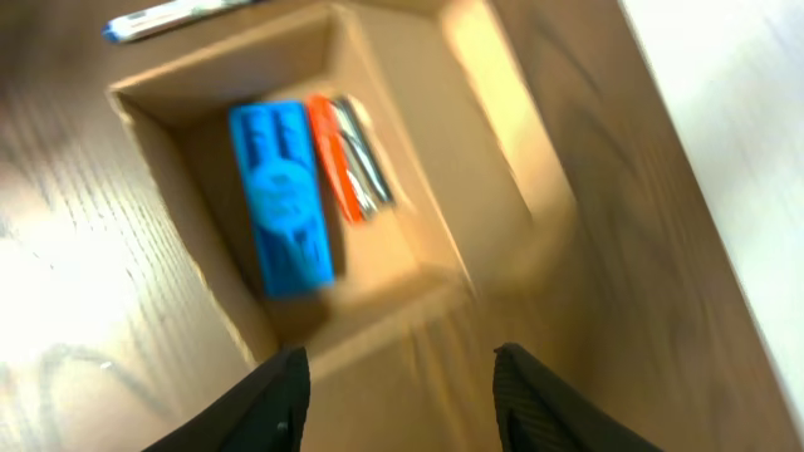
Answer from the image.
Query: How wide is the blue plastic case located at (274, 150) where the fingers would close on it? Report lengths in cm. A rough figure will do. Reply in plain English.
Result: Just about 5 centimeters.
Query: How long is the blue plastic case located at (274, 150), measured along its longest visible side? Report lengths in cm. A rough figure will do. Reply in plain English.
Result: Around 15 centimeters, longest side.
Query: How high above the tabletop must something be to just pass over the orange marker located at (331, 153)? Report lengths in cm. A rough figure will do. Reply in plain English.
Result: Its top is 2 centimeters up.
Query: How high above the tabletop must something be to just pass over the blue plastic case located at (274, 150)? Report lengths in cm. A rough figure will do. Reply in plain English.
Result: Its top is 3 centimeters up.
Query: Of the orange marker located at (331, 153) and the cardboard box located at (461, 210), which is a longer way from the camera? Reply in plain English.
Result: I'd go with the orange marker.
